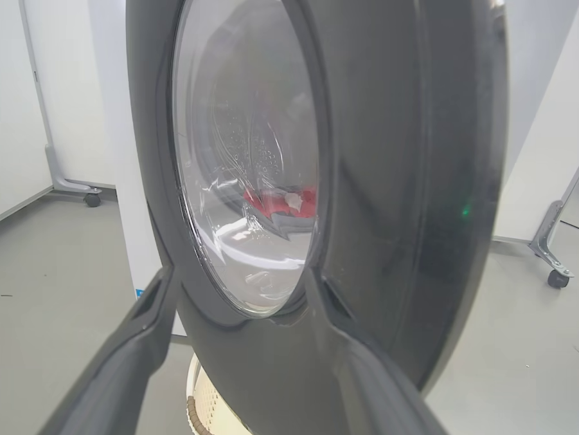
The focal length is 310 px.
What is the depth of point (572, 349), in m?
0.739
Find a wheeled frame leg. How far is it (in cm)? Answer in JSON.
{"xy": [560, 275], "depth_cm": 94.2}
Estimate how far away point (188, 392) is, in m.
0.422
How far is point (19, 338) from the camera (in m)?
0.685
